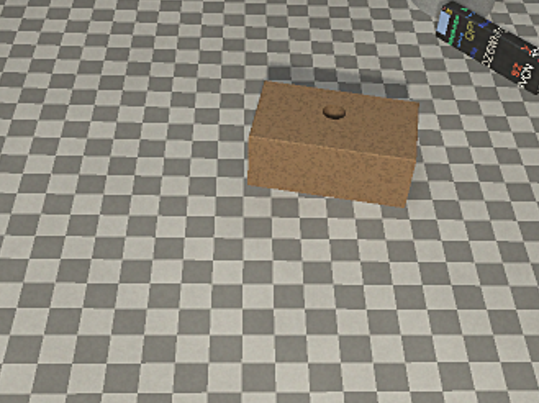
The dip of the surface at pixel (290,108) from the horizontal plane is 0 degrees.
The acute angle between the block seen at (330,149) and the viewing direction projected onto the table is 83 degrees.
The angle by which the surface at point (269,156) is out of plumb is 0 degrees.
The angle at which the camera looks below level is 46 degrees.
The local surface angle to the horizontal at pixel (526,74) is 90 degrees.
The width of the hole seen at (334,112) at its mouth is 0.010 m.
